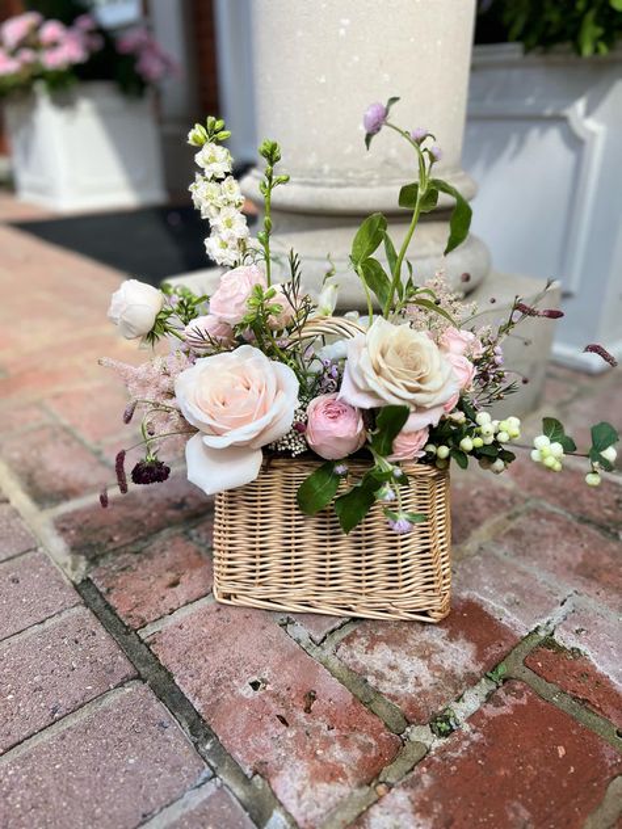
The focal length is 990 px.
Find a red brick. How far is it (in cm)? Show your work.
Position in the image: (276, 706)
Opposite edges: (181, 619), (365, 782)
Span in pixels = √((365 − 181)² + (782 − 619)²) = 246 px
Physical span ≈ 16.3 cm
Depth = focal length × physical span ÷ span in pixels = 990 × 16.3 ÷ 246 = 65.6 cm
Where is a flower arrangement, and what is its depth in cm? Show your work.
Position in the image: (322, 358)
Opposite edges: (109, 311), (617, 433)
Span in pixels = √((617 − 109)² + (433 − 311)²) = 522 px
Physical span ≈ 35.0 cm
Depth = focal length × physical span ÷ span in pixels = 990 × 35.0 ÷ 522 = 66.4 cm
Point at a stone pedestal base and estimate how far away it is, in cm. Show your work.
Position in the image: (516, 349)
Opposite edges: (167, 281), (550, 344)
Span in pixels = √((550 − 167)² + (344 − 281)²) = 388 px
Physical span ≈ 39.9 cm
Depth = focal length × physical span ÷ span in pixels = 990 × 39.9 ÷ 388 = 101.8 cm
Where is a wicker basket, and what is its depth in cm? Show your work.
Position in the image: (327, 554)
Opposite edges: (214, 541), (448, 559)
Span in pixels = √((448 − 214)² + (559 − 541)²) = 235 px
Physical span ≈ 16.8 cm
Depth = focal length × physical span ÷ span in pixels = 990 × 16.8 ÷ 235 = 70.8 cm
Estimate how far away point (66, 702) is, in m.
0.661
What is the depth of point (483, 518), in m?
0.859
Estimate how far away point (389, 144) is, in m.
0.871
